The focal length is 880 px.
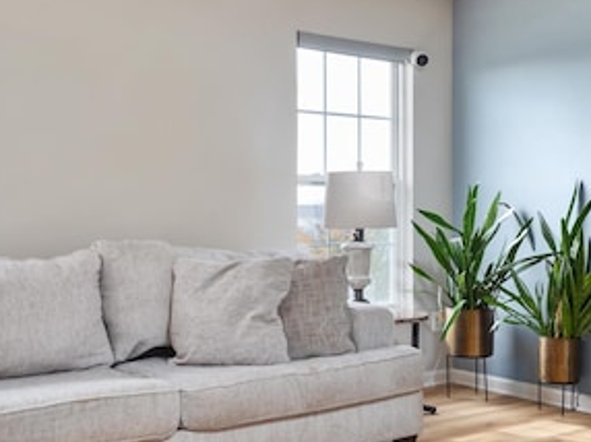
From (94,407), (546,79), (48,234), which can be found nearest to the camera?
(94,407)

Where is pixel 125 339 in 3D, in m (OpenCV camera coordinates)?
(-0.70, 0.49, 3.69)

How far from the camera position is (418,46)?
538cm

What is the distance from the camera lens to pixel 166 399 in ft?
10.6

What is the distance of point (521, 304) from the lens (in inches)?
187

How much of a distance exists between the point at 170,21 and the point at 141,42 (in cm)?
20

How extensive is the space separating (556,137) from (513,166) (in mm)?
350

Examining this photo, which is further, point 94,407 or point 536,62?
point 536,62

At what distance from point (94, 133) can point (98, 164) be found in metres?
0.15

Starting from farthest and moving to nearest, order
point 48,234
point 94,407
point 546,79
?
1. point 546,79
2. point 48,234
3. point 94,407

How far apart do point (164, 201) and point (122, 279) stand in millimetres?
733

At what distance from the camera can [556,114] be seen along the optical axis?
4821 millimetres

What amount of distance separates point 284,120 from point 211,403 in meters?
1.94

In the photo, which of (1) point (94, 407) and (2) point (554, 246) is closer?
(1) point (94, 407)

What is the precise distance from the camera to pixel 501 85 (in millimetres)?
5181

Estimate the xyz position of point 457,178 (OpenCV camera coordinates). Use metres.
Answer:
(1.03, -0.27, 5.49)

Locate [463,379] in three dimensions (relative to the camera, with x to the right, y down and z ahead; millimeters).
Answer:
(1060, 992, 5403)

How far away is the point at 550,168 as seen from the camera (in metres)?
4.86

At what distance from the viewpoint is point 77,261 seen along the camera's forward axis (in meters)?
3.71

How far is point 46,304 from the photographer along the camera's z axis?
3481 millimetres

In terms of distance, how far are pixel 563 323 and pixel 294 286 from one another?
4.98 feet

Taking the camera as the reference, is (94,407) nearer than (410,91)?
Yes

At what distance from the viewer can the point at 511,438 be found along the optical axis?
4.08 metres
